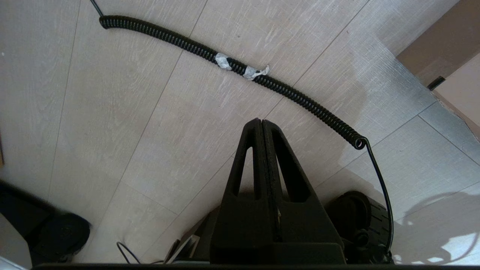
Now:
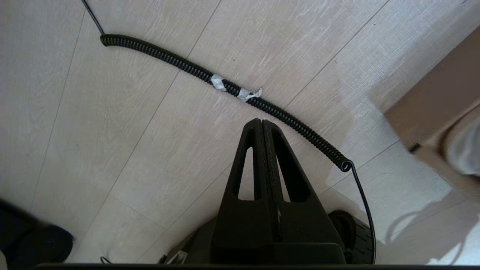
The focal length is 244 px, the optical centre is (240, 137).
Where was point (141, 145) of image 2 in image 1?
[148, 131]
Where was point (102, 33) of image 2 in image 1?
[101, 15]
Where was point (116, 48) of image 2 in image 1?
[116, 30]
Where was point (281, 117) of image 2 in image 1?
[290, 95]
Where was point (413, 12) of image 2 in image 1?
out of view
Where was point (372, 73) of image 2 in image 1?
[388, 42]
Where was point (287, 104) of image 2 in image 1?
[296, 81]
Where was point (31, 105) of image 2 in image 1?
[38, 95]
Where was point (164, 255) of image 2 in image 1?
[177, 240]
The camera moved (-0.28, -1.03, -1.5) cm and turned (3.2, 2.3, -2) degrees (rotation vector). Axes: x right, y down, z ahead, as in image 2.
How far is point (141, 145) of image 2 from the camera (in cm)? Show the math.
Match in image 1: (148, 131)
Lens distortion: small
Without the rotation = (148, 131) rotated by (-3.2, -2.3, 2) degrees = (137, 141)
Disparity in x = 137 − 141 = -4 px, too small to triangulate
Estimated depth ≈ 59.1 cm
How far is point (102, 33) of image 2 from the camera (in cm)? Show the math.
Match in image 1: (101, 15)
Lens distortion: small
Without the rotation = (101, 15) rotated by (-3.2, -2.3, 2) degrees = (96, 24)
Disparity in y = 24 − 33 = -9 px, too small to triangulate
Estimated depth ≈ 45.9 cm
